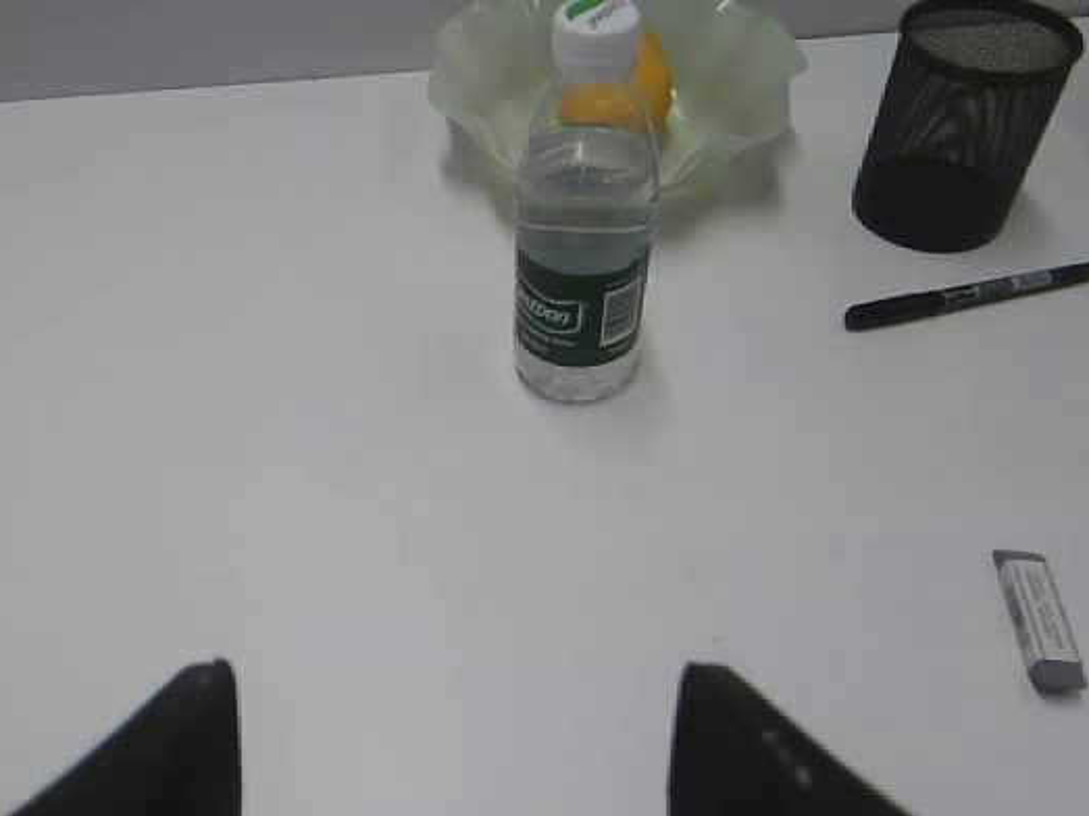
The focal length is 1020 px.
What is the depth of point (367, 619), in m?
0.402
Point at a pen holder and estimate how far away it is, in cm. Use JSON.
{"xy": [981, 67], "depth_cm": 51.4}
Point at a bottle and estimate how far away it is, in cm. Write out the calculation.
Position in the image: (588, 175)
Edge pixels: (517, 199), (656, 201)
Span in pixels = √((656 − 517)² + (201 − 199)²) = 139 px
Actual span ≈ 5.5 cm
Distance from the camera = focal length × actual span / span in pixels = 1020 × 5.5 / 139 = 40.4 cm
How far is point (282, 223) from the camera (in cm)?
57.6
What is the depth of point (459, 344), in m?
0.505
